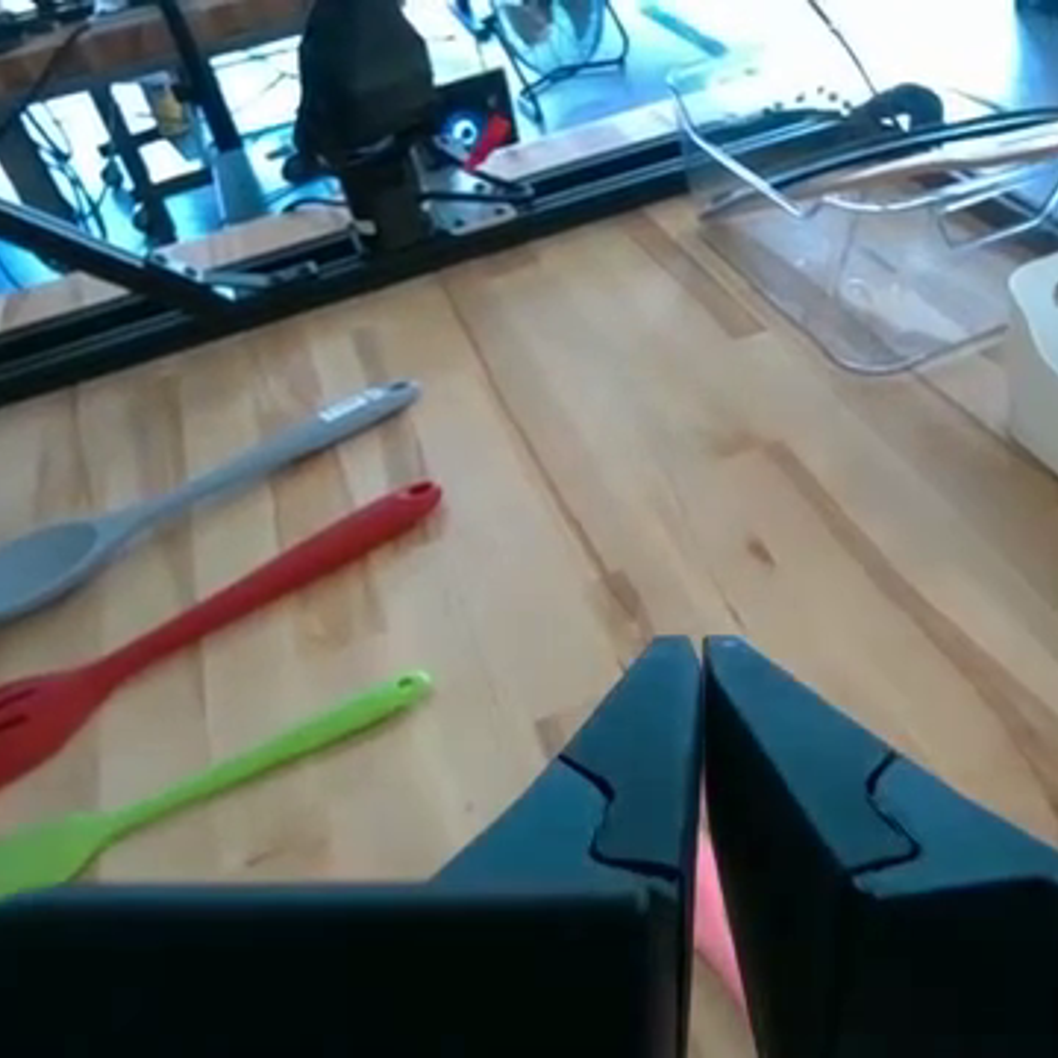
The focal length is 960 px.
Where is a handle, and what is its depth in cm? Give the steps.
Position in the image: (389, 695)
Opposite edges: (111, 833), (428, 678)
Span in the image = sqrt((428 - 111)**2 + (833 - 678)**2) = 353 px
Actual span ~ 13.8 cm
Depth = focal length * actual span / span in the image = 960 * 13.8 / 353 = 37.5 cm
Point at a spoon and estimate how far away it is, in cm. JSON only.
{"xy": [45, 562], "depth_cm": 50.1}
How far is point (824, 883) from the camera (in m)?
0.067
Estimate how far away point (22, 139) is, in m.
1.466
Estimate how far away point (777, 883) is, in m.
0.078
